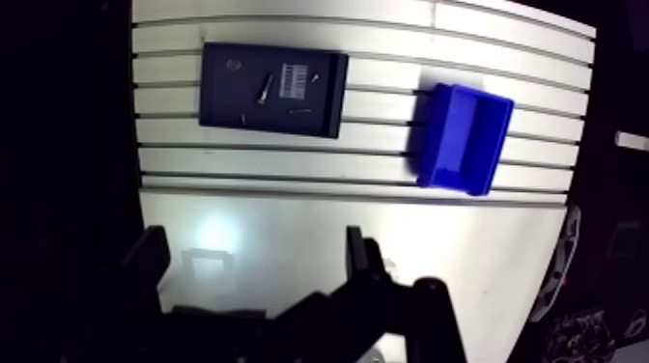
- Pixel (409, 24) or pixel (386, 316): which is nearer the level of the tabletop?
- pixel (409, 24)
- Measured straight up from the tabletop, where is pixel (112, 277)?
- 459mm
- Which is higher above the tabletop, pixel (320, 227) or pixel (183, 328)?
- pixel (183, 328)
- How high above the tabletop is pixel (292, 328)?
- 485mm
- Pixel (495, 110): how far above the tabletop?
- 41mm
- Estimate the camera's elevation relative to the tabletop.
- 558mm
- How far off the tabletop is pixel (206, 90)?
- 21mm
